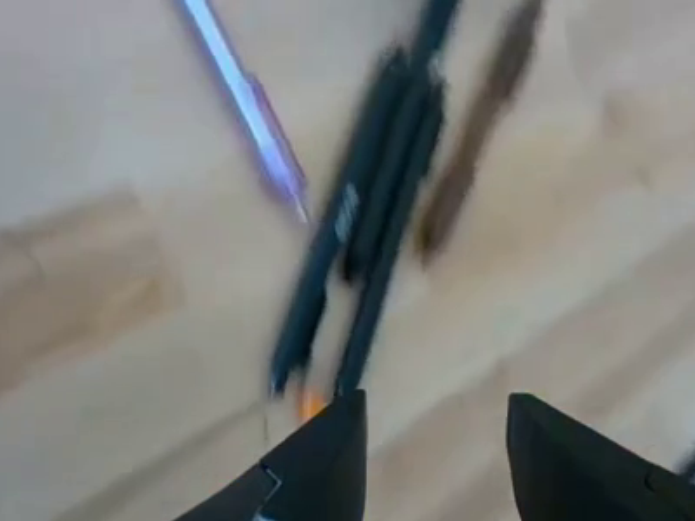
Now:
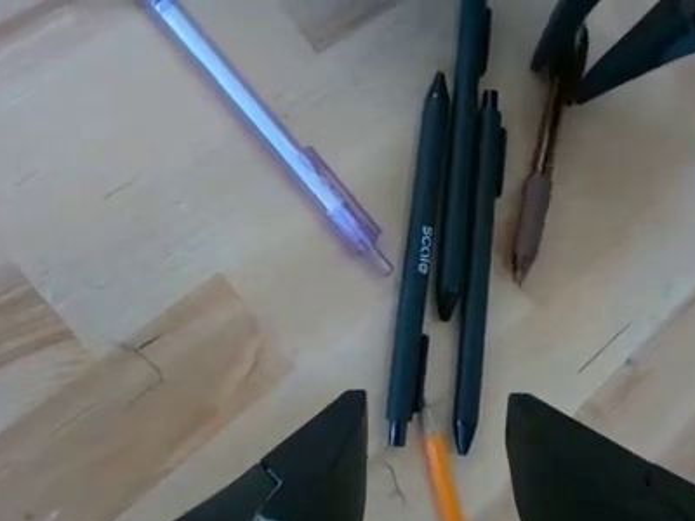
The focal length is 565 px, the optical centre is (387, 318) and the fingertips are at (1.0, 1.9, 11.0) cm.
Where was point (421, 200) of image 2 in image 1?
[355, 163]
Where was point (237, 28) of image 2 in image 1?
out of view
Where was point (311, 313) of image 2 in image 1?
[217, 247]
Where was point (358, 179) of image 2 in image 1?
[294, 120]
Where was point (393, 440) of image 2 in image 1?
[273, 390]
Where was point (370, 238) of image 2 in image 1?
[296, 187]
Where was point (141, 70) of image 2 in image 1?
out of view
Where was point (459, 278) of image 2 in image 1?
[371, 246]
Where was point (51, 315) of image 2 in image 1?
out of view
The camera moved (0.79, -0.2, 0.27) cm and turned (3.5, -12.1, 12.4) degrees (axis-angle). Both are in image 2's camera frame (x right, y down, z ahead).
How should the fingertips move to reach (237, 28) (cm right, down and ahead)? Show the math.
Same point in image 1: out of view, so can't triangulate
Depth by eye ≈ 20.3 cm
Right of the camera = (x − centre x) × depth ÷ focal length = (237 − 387) × 20.3 ÷ 565 = -5.4 cm
Down from the camera = (y − centre y) × depth ÷ focal length = (28 − 318) × 20.3 ÷ 565 = -10.4 cm
Offset = (right, down, depth) − fingertips = (-5.4, -10.4, 20.3) − (1.0, 1.9, 11.0) = (-6.4, -12.3, 9.3) cm
If I closed now, would that point be between the fingertips? no
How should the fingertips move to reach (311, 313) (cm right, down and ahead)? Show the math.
Same point in image 1: (217, 247)
Lens distortion: small
Corrected for the turn = (217, 247) rotated by (-3.5, 12.1, -12.4) degrees = (334, 308)
Disparity in x = 334 − 311 = 23 px
Pixels from centre = 334 − 387 = -53 px
Depth = (focal length × move right − pixels from centre × move ahead) ÷ disparity = (565 × 0.79 − (-53) × 0.27) ÷ 23 = (446.35 − (-14.31)) ÷ 23 = 460.66 ÷ 23 = 20.0 cm
Right of the camera = (x − centre x) × depth ÷ focal length = (311 − 387) × 20.0 ÷ 565 = -2.7 cm
Down from the camera = (y − centre y) × depth ÷ focal length = (313 − 318) × 20.0 ÷ 565 = -0.2 cm
Offset = (right, down, depth) − fingertips = (-2.7, -0.2, 20.0) − (1.0, 1.9, 11.0) = (-3.7, -2.1, 9.0) cm
If I closed now, would that point be between the fingertips? no
